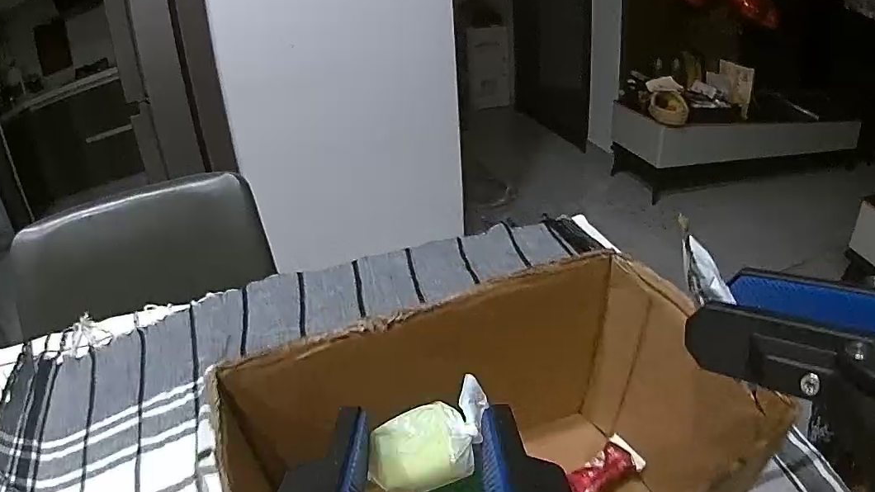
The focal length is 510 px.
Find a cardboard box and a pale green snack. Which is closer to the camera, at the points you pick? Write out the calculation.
Cardboard box: pixel (578, 343), depth ≈ 31.5 cm
Pale green snack: pixel (422, 447), depth ≈ 11.7 cm
Comparison: 11.7 < 31.5
Closer to the camera: pale green snack
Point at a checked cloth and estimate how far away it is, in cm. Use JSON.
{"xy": [106, 437], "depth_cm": 38.0}
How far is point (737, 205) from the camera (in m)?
2.118
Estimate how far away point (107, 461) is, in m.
0.357
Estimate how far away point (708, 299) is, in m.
0.115
